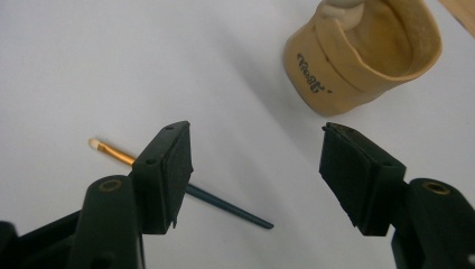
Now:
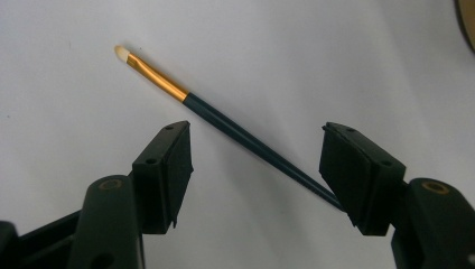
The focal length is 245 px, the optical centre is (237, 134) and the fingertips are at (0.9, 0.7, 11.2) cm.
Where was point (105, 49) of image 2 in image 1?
[81, 143]
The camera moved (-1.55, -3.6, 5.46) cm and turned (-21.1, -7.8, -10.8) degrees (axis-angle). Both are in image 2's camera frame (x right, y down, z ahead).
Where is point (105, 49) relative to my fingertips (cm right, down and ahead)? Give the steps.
In image 1: (81, 143)
Lens distortion: small
Without the rotation = (81, 143) rotated by (21.1, 7.8, 10.8) degrees = (124, 26)
Disparity in y = 26 - 49 = -23 px
Pixels from centre = 26 - 134 = -108 px
Depth = (focal length · move down - pixels from centre · move ahead) / disparity = (245 · (-3.6) - (-108) · 5.46) / (-23) = (-882 - (-589.68)) / (-23) = -292.32 / (-23) = 12.7 cm
Right of the camera = (x - centre x) · depth / focal length = (105 - 237) · 12.7 / 245 = -6.8 cm
Down from the camera = (y - centre y) · depth / focal length = (49 - 134) · 12.7 / 245 = -4.4 cm
Offset = (right, down, depth) - fingertips = (-6.8, -4.4, 12.7) - (0.9, 0.7, 11.2) = (-7.7, -5.1, 1.5) cm
Would the fingertips close on that exact spot? no
